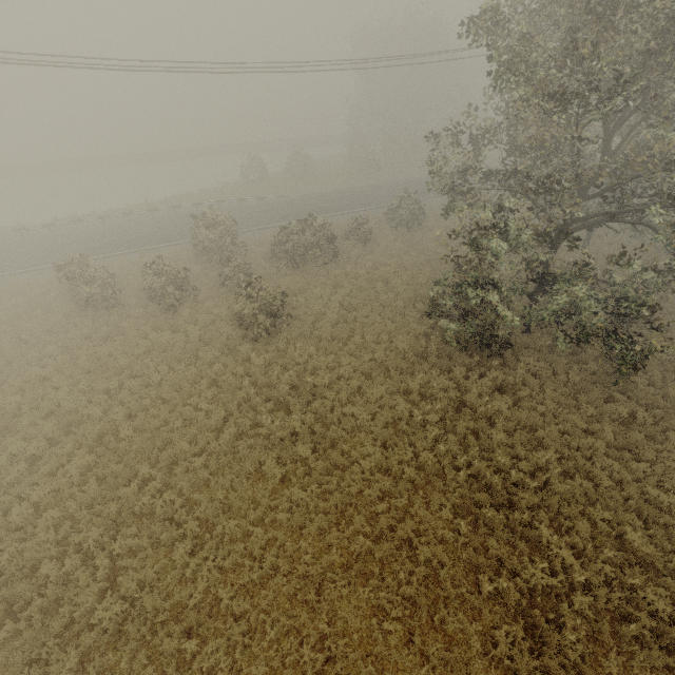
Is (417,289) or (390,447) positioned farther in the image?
(417,289)

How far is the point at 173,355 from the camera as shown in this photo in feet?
50.7

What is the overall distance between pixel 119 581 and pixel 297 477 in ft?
17.5

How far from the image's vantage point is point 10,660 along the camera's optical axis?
7.96 metres

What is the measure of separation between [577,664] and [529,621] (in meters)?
1.09

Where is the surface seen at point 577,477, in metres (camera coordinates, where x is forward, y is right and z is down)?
(11.06, 7.86, 4.58)

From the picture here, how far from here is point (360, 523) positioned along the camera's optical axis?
10125 millimetres

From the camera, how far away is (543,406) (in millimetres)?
12914

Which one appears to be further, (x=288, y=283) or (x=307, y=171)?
(x=307, y=171)

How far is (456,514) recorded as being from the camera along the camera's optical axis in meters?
10.3

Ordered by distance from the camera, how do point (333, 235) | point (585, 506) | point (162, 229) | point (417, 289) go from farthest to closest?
point (162, 229), point (333, 235), point (417, 289), point (585, 506)

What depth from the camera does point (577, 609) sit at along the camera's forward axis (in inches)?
328

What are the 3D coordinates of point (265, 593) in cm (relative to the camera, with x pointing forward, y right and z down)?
(872, -187, 661)

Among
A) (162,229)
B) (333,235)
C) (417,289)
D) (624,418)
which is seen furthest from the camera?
(162,229)

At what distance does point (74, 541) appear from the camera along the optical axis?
987cm

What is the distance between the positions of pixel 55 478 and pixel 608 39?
19784 mm

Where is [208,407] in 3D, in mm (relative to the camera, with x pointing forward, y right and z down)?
(13523, -5177, 2810)

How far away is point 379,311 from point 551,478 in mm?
10706

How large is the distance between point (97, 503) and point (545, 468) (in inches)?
574

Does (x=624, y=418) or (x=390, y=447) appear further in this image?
(x=624, y=418)

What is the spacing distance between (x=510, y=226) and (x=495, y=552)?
10.7m

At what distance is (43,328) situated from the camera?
1808 centimetres
